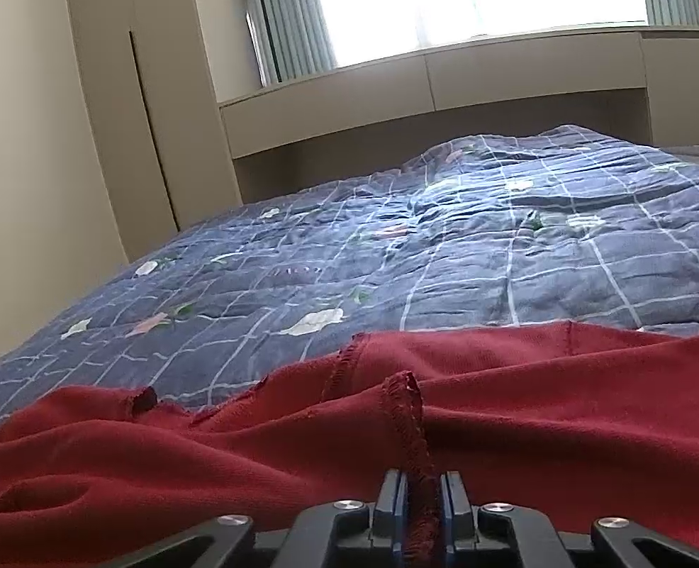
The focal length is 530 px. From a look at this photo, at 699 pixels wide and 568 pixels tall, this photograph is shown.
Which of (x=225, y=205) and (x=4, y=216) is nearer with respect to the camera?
(x=4, y=216)

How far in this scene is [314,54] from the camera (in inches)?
77.82

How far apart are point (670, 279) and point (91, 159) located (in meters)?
1.956

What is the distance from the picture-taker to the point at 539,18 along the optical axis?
72.75 inches

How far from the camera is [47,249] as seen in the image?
153.8 cm

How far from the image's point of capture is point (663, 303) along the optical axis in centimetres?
26.1

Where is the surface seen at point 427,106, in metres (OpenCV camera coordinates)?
(0.223, -0.550, 1.562)

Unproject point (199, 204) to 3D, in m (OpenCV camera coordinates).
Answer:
(-0.529, -0.286, 1.806)

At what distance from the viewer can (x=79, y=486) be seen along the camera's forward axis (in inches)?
6.88

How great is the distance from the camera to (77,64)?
1712 mm

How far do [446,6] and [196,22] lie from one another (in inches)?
39.32

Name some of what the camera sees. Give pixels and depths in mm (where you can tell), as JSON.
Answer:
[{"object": "window ledge", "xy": [488, 77]}, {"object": "blue checked quilt", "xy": [524, 239], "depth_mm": 431}, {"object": "dark red garment", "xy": [558, 410]}]

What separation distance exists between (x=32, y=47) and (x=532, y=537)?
204.1cm

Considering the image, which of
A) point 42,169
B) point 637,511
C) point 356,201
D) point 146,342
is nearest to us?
point 637,511

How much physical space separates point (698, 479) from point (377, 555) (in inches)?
3.86

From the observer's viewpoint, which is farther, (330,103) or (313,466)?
(330,103)

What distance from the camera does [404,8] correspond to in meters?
1.999

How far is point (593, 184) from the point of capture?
1.902 ft
